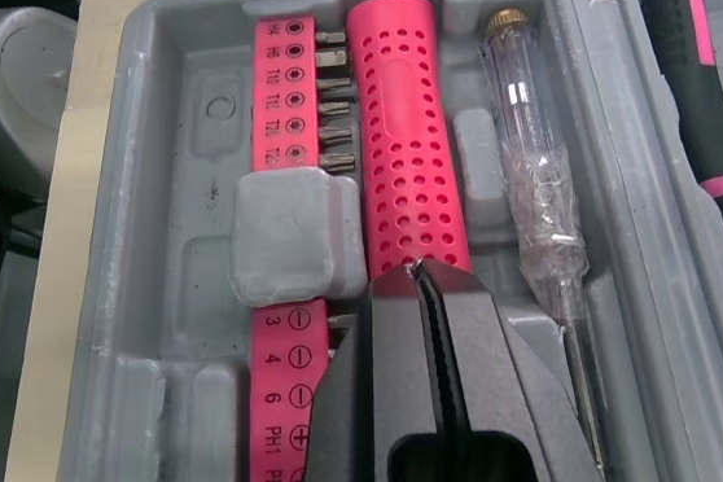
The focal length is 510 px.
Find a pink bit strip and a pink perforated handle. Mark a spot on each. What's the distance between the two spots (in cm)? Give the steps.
Pink bit strip: at (289, 92), depth ≈ 13.0 cm
Pink perforated handle: at (403, 143), depth ≈ 11.9 cm
Offset across the image ≈ 3.2 cm
Depth offset = 13.0 - 11.9 = 1.1 cm
Distance = √(offset across the image² + depth offset²) = √(3.2² + 1.1²) = 3.4 cm
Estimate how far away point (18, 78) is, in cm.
21.6
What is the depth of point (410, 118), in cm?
12.1
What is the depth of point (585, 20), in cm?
12.5
